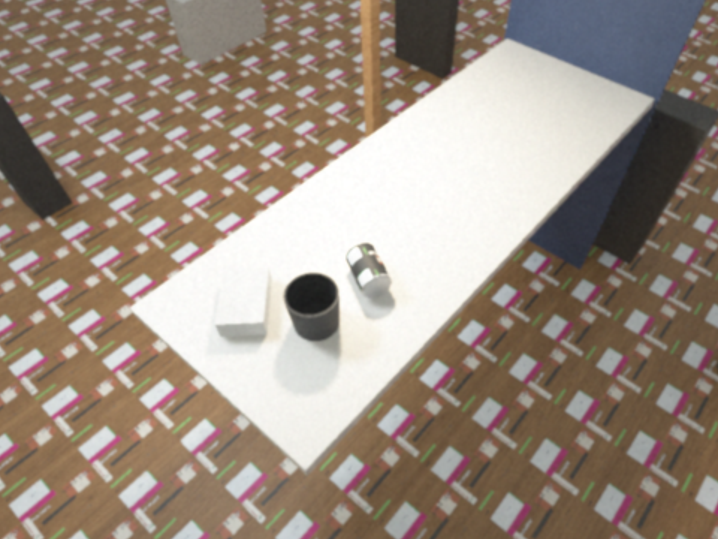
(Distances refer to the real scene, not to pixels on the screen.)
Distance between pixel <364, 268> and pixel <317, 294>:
4.5 in
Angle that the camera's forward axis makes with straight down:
39°
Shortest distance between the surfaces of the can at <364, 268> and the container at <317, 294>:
2.2 in
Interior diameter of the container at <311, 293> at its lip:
4.1 in
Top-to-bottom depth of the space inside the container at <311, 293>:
3.9 in
